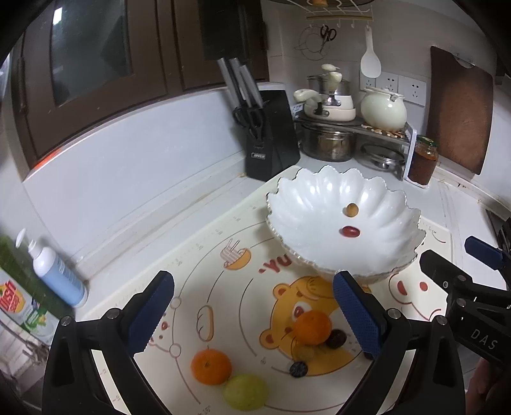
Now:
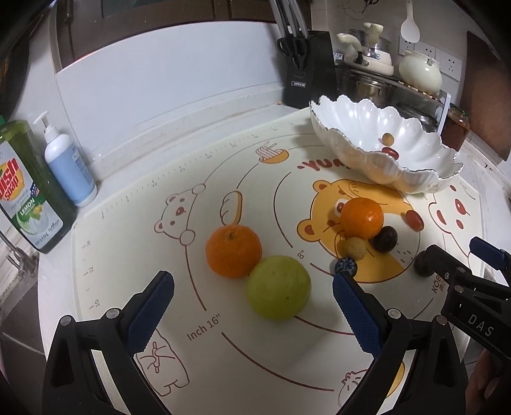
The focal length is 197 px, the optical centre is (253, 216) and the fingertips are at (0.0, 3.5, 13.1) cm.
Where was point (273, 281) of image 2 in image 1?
[239, 397]
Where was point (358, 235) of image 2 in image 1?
[307, 345]
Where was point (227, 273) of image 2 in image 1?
[209, 383]
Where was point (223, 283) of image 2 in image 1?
[208, 388]
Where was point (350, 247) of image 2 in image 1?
[301, 355]
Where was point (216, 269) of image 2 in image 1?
[201, 381]
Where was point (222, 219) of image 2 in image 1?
[199, 334]
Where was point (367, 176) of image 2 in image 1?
[323, 277]
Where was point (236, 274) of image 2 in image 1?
[216, 383]
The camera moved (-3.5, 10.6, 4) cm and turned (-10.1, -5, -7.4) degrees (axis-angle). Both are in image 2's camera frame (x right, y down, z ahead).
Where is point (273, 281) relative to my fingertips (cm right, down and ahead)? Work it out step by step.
In image 1: (239, 397)
Lens distortion: too large to triangulate
Depth by eye ≈ 12.2 cm
Right of the camera ≈ 1.3 cm
Down from the camera ≈ 4.2 cm
Offset = (right, down, depth) - fingertips = (1.3, 4.2, 12.2) - (0.0, 3.5, 13.1) = (1.3, 0.7, -0.9) cm
Between the fingers? yes
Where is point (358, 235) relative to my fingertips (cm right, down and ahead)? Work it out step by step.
In image 1: (307, 345)
Lens distortion: too large to triangulate
Depth by eye ≈ 16.8 cm
Right of the camera ≈ 10.0 cm
Down from the camera ≈ 1.8 cm
Offset = (right, down, depth) - fingertips = (10.0, 1.8, 16.8) - (0.0, 3.5, 13.1) = (10.0, -1.7, 3.7) cm
Between the fingers? no
